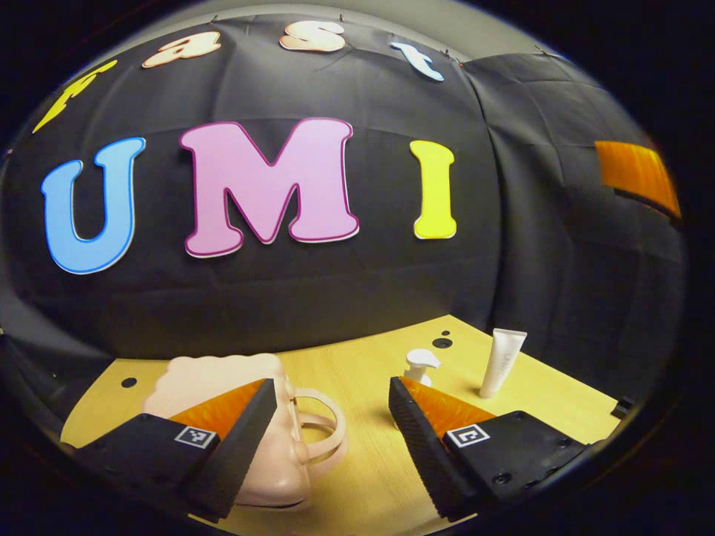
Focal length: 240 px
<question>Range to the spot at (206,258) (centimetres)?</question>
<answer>Depth: 40.8 centimetres.</answer>
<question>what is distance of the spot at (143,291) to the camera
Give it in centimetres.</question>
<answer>It's 36.4 centimetres away.</answer>
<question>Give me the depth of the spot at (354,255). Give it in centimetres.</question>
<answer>54.4 centimetres from the camera.</answer>
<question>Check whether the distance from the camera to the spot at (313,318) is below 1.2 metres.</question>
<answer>yes</answer>
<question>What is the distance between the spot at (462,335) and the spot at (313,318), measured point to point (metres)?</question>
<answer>Best guess: 0.431 metres.</answer>
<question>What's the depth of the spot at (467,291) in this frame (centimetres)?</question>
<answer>The depth is 75.4 centimetres.</answer>
